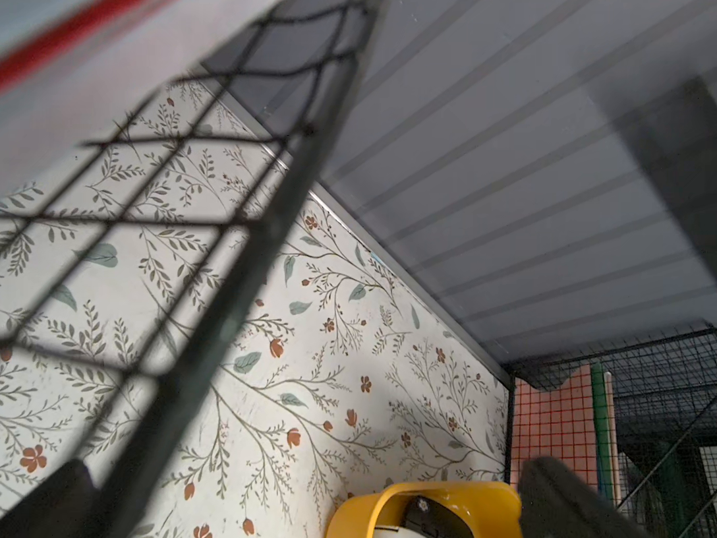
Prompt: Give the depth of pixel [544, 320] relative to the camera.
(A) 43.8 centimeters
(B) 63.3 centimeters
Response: (B)

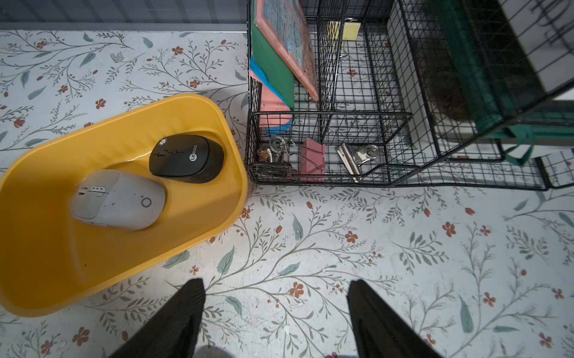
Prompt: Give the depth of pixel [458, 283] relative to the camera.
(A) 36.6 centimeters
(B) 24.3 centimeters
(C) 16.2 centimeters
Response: (B)

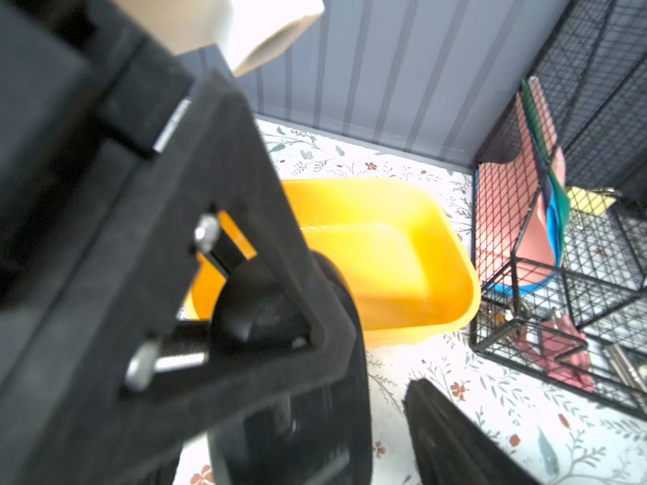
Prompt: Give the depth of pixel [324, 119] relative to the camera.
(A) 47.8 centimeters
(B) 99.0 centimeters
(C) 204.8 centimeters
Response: (A)

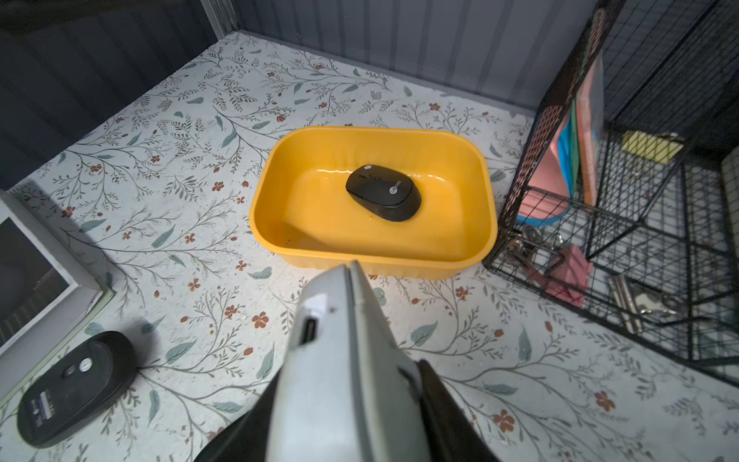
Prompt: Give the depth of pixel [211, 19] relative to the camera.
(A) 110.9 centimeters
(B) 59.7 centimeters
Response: (B)

